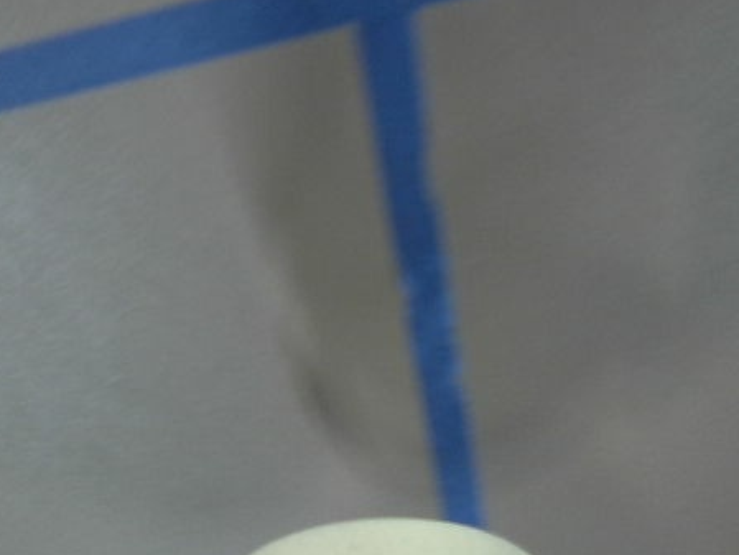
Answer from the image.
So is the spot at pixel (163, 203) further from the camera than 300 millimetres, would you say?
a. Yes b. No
b. No
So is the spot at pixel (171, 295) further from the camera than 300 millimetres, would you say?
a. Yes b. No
b. No
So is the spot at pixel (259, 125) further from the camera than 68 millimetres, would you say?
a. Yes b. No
a. Yes
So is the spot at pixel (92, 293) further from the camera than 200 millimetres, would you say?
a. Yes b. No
b. No
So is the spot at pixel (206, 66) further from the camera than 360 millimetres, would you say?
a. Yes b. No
b. No
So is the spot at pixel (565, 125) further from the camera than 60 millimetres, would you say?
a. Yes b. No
a. Yes
